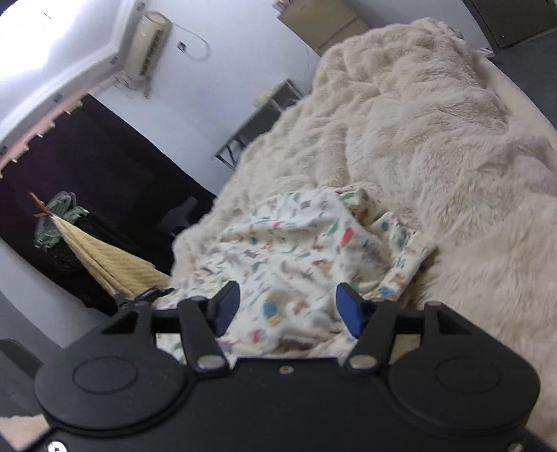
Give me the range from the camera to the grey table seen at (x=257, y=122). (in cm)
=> 212.7 centimeters
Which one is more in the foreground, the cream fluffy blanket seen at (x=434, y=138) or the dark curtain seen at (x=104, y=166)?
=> The cream fluffy blanket
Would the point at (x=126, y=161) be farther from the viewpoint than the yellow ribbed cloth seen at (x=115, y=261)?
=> Yes
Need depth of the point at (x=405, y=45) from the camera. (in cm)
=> 41.1 centimeters
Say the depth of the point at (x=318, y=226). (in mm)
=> 249 millimeters
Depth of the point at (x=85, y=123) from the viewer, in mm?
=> 1757 millimeters
